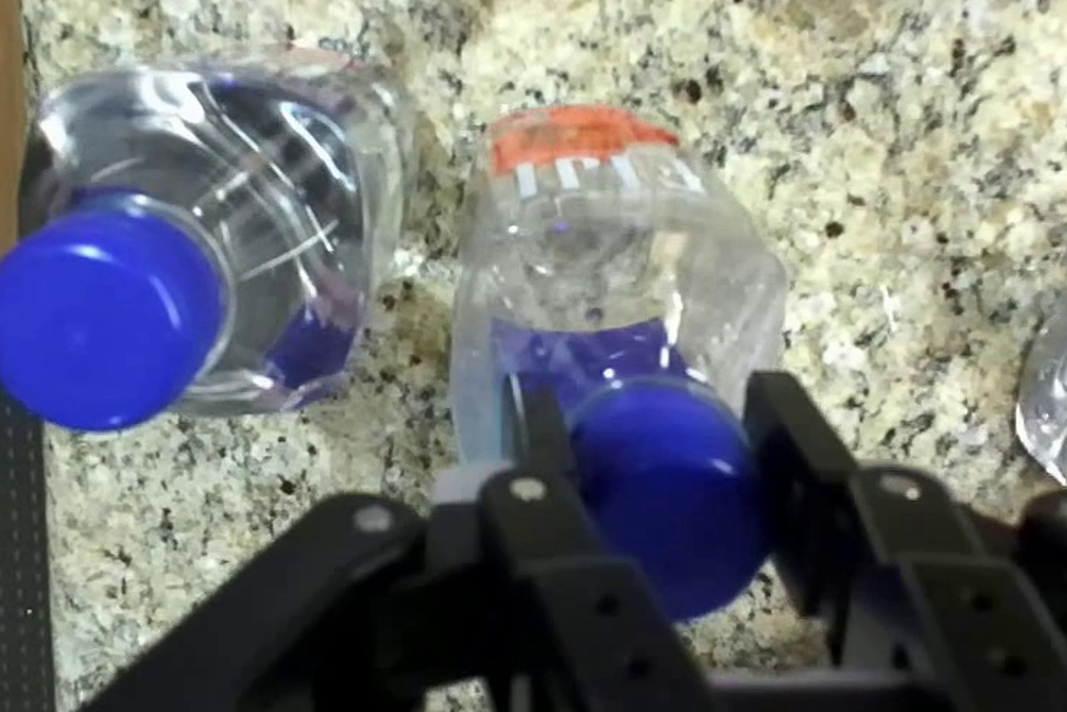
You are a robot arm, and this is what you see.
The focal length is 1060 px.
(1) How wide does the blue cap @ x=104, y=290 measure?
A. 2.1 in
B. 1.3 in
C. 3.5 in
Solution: B
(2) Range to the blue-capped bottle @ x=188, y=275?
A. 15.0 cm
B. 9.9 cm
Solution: A
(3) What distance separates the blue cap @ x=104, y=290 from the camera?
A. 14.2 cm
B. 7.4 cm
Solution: A
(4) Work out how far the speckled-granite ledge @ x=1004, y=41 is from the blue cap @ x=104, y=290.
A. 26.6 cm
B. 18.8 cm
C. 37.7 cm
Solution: A
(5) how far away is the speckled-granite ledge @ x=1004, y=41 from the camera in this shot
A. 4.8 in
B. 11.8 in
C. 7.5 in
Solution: B
